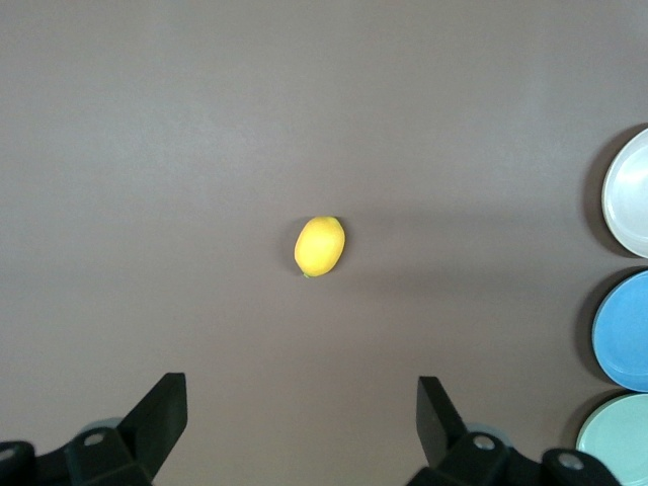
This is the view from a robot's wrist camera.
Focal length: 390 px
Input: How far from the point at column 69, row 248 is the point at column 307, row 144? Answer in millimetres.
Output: approx 376 mm
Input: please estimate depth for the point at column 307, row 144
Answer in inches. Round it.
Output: Somewhere near 22 in.
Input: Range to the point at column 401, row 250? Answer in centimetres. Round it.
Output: 58 cm.
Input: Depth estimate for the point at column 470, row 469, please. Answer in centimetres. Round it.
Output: 9 cm, roughly.
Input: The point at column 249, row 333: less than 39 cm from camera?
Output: Nope.
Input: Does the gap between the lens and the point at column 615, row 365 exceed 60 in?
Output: Nope.
